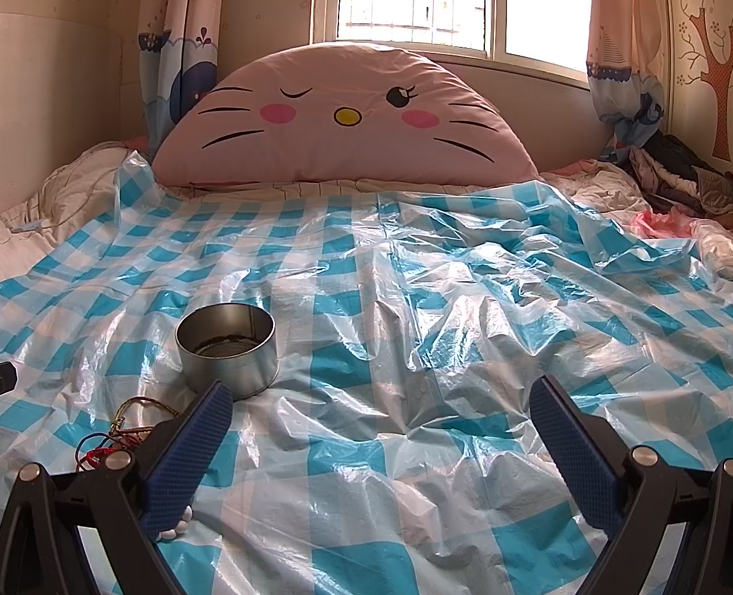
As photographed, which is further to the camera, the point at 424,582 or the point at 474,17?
the point at 474,17

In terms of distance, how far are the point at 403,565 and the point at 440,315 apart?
25.6 centimetres

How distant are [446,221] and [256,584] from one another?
688mm

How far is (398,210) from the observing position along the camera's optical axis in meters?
0.790

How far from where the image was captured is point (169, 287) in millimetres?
446

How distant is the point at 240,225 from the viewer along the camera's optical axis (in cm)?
72.9

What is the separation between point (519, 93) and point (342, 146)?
713 mm

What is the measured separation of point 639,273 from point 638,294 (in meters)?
0.091

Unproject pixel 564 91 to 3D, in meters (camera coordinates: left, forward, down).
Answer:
(-0.747, 1.075, -0.778)

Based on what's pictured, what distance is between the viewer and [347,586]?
0.139 m

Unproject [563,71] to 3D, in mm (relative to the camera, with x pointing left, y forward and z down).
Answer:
(-811, 1133, -935)

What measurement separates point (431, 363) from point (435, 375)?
15 mm

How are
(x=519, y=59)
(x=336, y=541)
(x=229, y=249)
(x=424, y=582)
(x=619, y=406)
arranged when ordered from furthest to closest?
(x=519, y=59) > (x=229, y=249) > (x=619, y=406) > (x=336, y=541) > (x=424, y=582)

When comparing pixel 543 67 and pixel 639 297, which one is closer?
pixel 639 297

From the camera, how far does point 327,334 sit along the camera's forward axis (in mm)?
353

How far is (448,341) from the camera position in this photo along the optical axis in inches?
12.82

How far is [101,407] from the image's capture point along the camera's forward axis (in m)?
0.247

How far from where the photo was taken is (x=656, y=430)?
0.191m

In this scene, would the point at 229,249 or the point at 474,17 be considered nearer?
the point at 229,249

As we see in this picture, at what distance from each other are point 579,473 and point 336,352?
0.859 ft

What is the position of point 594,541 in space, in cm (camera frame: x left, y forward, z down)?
(-13.0, 14.6, 14.5)

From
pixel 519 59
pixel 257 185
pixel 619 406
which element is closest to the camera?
pixel 619 406

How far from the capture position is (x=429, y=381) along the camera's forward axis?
28.7 centimetres
